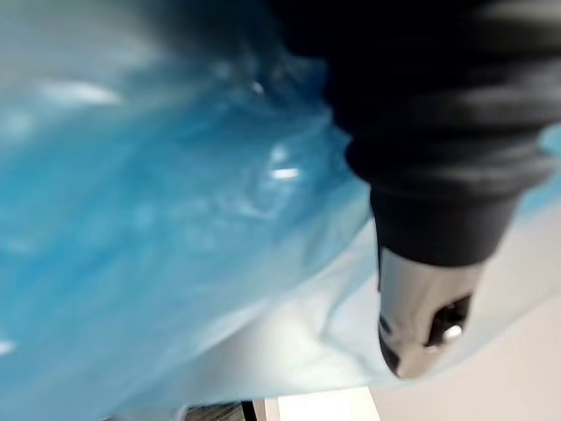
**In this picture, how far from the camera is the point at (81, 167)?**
10.4 centimetres

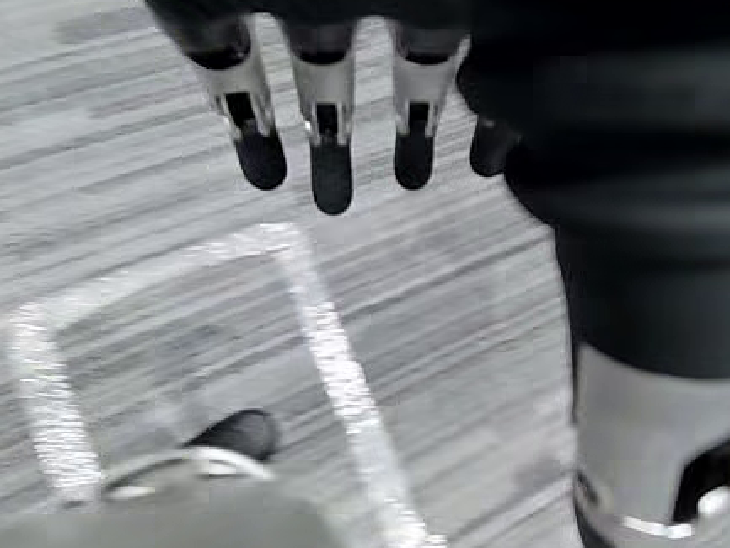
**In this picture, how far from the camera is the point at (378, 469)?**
54.5 centimetres

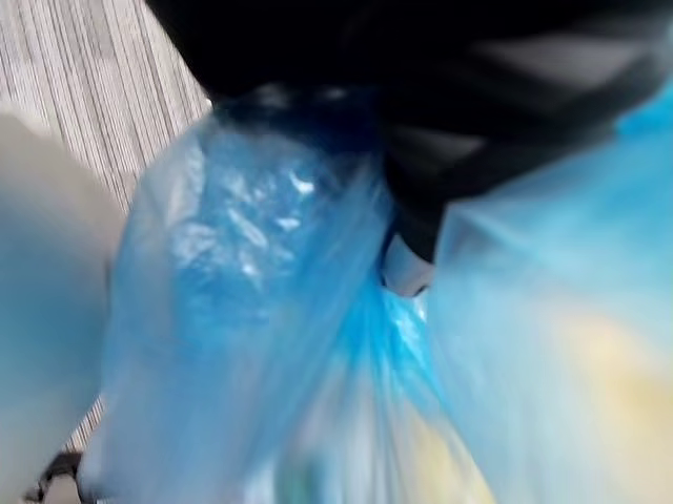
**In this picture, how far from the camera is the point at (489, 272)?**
9.5 centimetres

